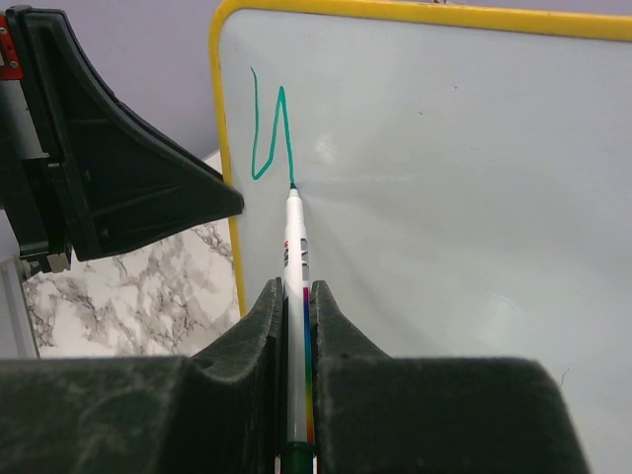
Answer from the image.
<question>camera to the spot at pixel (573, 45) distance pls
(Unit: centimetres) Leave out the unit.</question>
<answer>10.8</answer>
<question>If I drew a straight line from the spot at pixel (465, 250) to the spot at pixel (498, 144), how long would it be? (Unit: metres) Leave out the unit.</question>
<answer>0.046</answer>
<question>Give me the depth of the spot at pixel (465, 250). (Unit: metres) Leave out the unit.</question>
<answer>0.158</answer>
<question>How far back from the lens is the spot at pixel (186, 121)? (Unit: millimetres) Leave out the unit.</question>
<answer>521</answer>
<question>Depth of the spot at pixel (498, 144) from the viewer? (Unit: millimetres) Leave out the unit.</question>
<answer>131</answer>
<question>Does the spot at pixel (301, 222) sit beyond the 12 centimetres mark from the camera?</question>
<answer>yep</answer>
